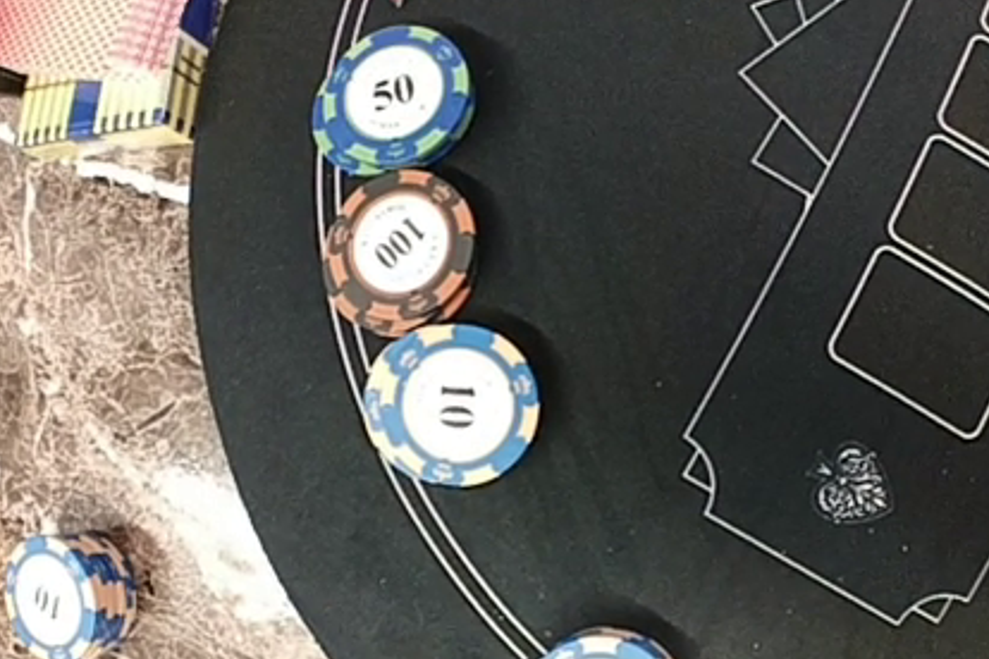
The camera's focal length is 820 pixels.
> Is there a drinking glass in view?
No, there isn't one
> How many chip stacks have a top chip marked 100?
Just one
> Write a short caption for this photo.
Stacks of poker chips sit along the curved edge of a black card-table mat on a marbled surface.
> Any idea how wide the chips at x=450, y=407 is? No need to be exact. Answer in a sentence.
To fit around the chips at x=450, y=407, the fingers should spread 0.05 m.
> What is the distance between the camera and the chips at x=450, y=407? No need to be exact. Answer in a sentence.
The distance between the camera and the chips at x=450, y=407 comes out to 0.20 m.
